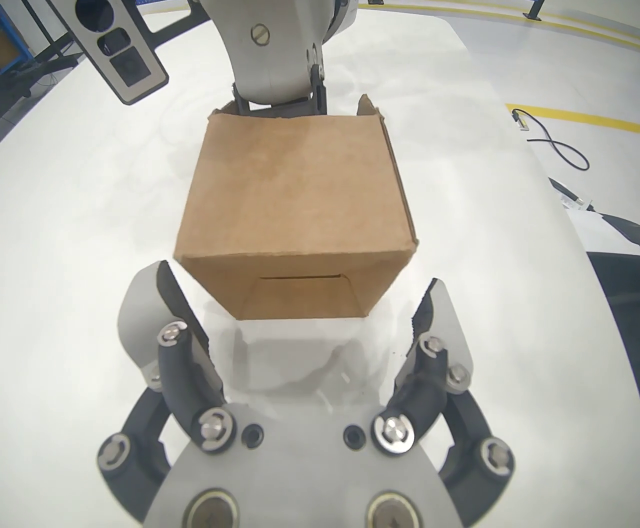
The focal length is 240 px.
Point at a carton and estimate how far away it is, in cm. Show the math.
Location: (295, 200)
Edge pixels: (183, 217), (407, 203)
Span in the image = √((407 - 183)² + (217 - 203)²) = 224 px
True span ≈ 8.4 cm
Depth = focal length × true span / span in the image = 240 × 8.4 / 224 = 9.0 cm
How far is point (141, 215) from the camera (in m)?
0.19
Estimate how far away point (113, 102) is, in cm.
26.8
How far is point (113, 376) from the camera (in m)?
0.13
